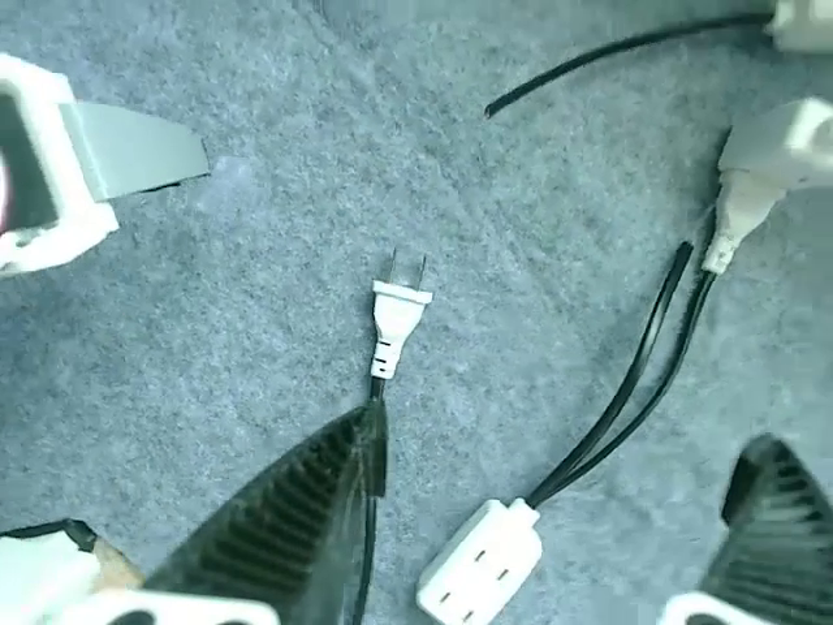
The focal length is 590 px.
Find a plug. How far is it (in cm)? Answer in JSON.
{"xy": [397, 317], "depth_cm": 25.2}
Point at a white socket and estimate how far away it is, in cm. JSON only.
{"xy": [480, 570], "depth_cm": 25.3}
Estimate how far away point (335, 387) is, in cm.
26.0
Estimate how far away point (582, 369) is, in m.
0.262
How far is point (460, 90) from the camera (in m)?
0.257
